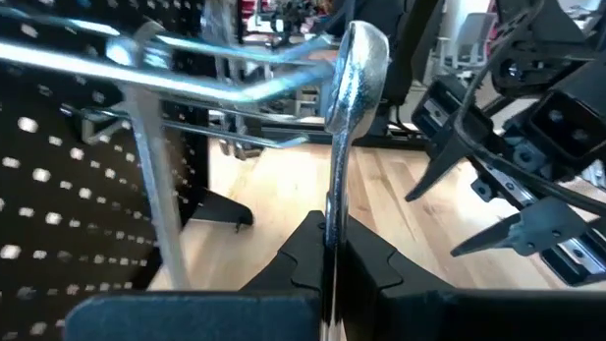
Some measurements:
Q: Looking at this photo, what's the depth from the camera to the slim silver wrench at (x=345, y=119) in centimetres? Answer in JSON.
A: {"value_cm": 7.6}
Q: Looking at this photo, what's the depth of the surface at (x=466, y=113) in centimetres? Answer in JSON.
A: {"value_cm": 23.9}
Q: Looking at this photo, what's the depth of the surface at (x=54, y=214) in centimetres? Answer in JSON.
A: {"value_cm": 16.3}
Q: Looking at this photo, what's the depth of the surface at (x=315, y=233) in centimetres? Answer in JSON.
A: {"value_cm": 8.6}
